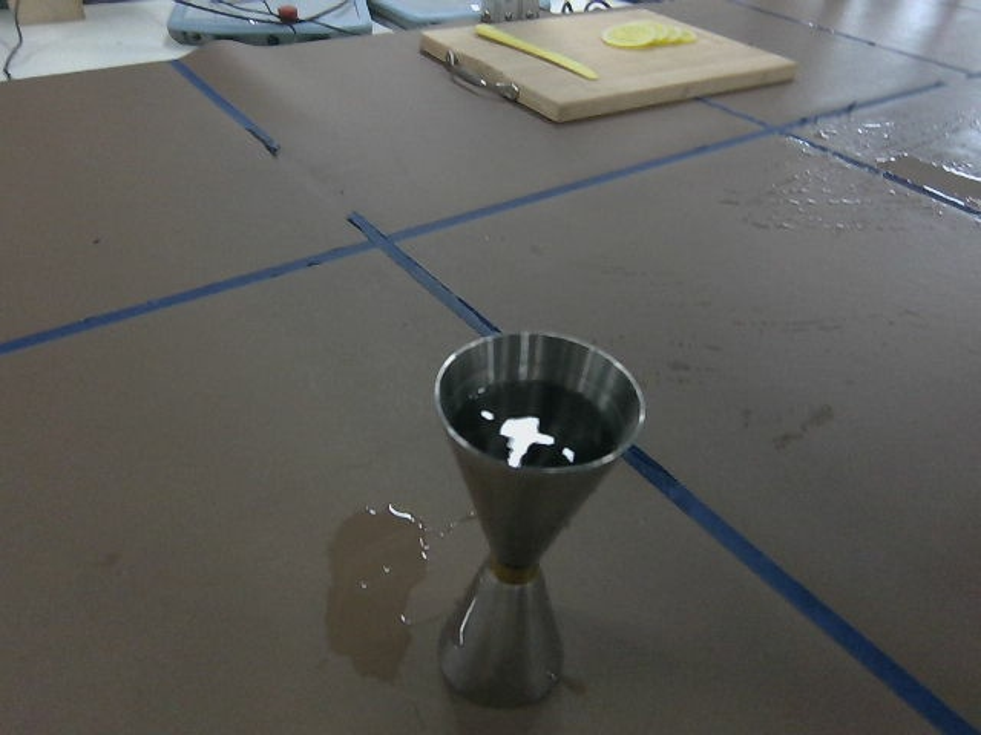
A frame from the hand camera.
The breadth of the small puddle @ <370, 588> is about 2.9cm.
